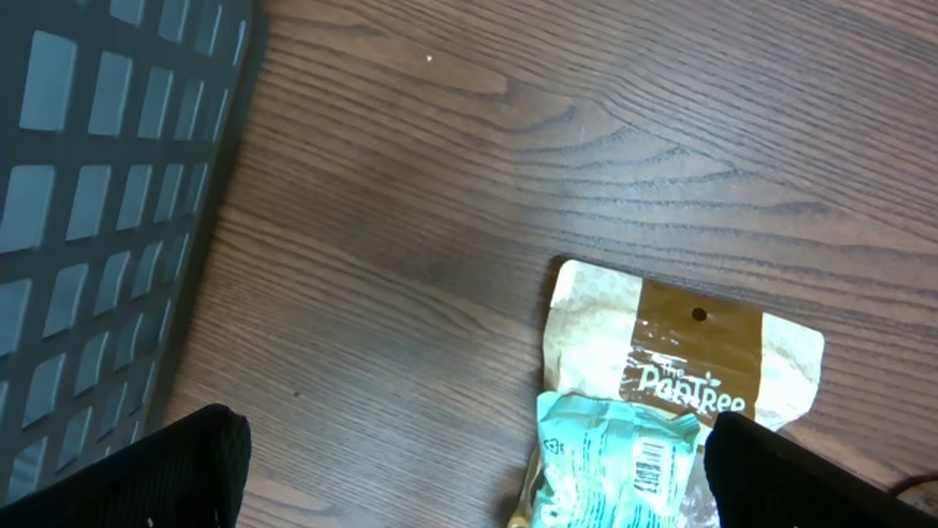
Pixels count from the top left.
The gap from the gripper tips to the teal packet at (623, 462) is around 17.1cm.
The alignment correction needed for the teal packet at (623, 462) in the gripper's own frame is 7.6cm to the right and 11.9cm down.
